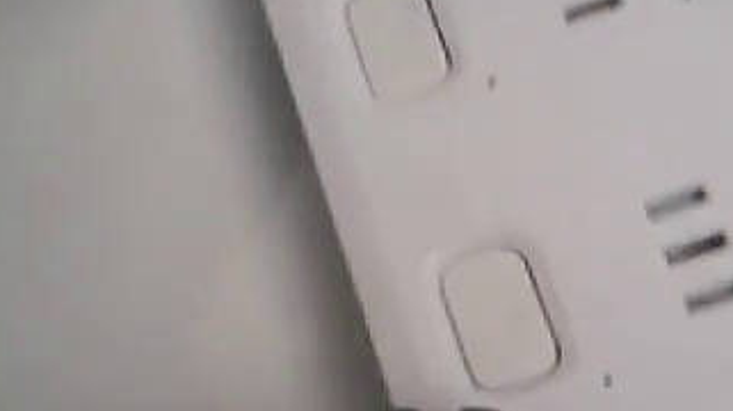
(1) Do you know how wide the switch @ column 489, row 293 is?
Solution: 1.1 cm.
(2) Checking: how far is the power strip from my camera right now?
1. 30.5 cm 2. 13.9 cm
Solution: 2. 13.9 cm
(3) The length of the switch @ column 489, row 293 is what?
Solution: 1.7 cm.
(4) How far does the switch @ column 489, row 293 lie from the point of view of this shot?
1. 7.7 cm 2. 13.9 cm
Solution: 2. 13.9 cm
